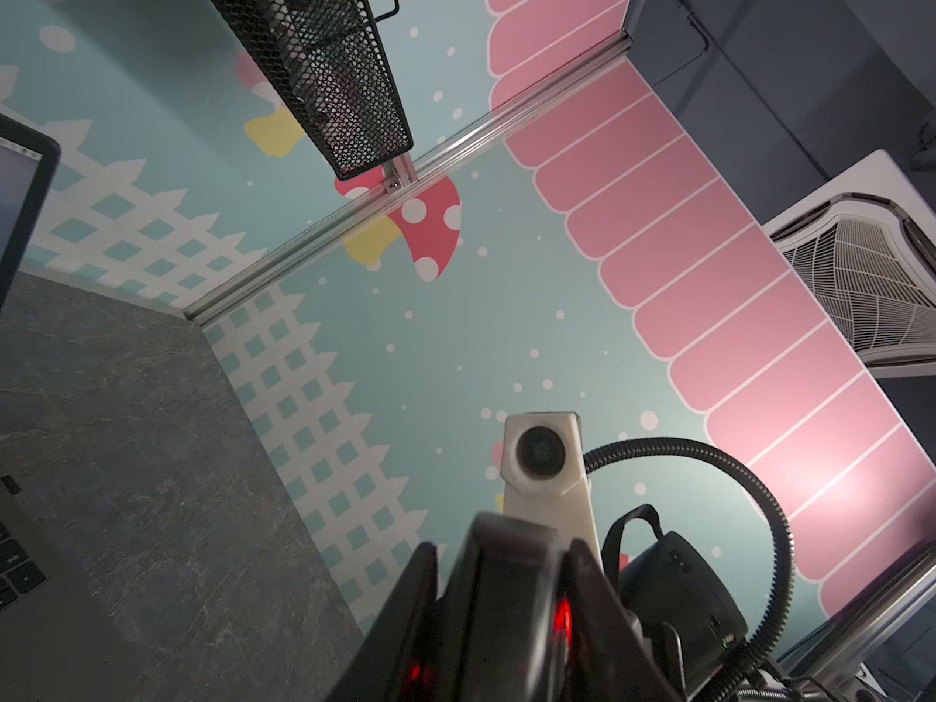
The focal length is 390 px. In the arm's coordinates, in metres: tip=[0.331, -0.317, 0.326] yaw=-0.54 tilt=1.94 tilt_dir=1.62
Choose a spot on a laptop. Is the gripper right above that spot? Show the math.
Laptop: at (43, 642)
Where the gripper would land: below the picture
Gap right in the picture: about -0.096 m
Gap up in the picture: about 0.193 m
Picture right, in the arm's axes = (cos(yaw), sin(yaw)) = (cos(-0.54), sin(-0.54)) = (0.858, -0.514)
Picture up, in the arm's axes = (-sin(yaw), cos(yaw)) = (0.514, 0.858)
Move = gap right * picture right + gap up * picture up = -0.096 * (0.858, -0.514) + 0.193 * (0.514, 0.858) = (0.017, 0.215) m
Goal = tip + move = (0.331, -0.317) + (0.017, 0.215) = (0.348, -0.102) m
Length of the move = sqrt(0.017^2 + 0.215^2) = 0.216 m
Lined up (within 0.02 m)? 0.216 >= 0.02, so no
